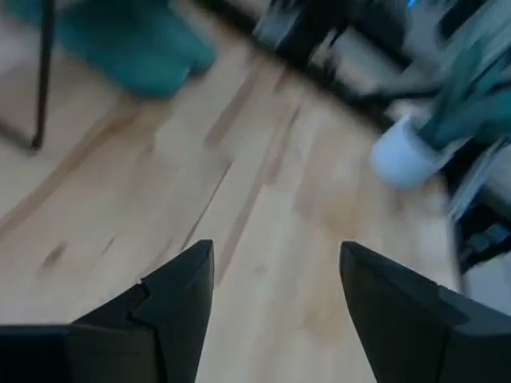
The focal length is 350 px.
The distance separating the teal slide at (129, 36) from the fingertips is 398 mm.
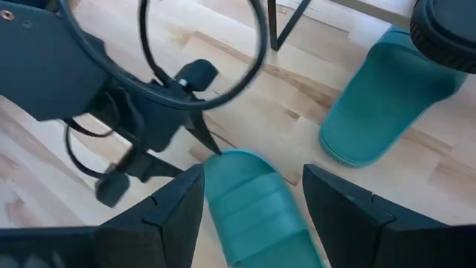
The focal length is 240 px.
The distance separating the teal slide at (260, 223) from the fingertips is 205 mm.
